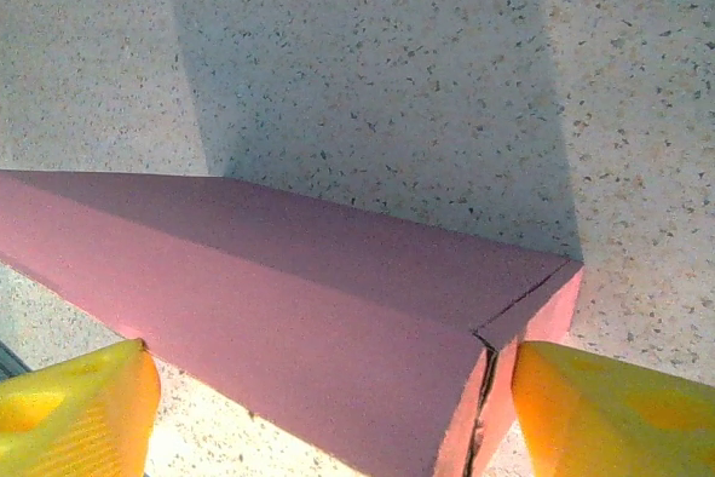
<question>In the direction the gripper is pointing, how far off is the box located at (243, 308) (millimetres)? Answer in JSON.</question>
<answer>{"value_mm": 7}</answer>
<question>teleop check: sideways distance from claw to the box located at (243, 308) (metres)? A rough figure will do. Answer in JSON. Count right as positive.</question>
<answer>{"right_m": -0.02}</answer>
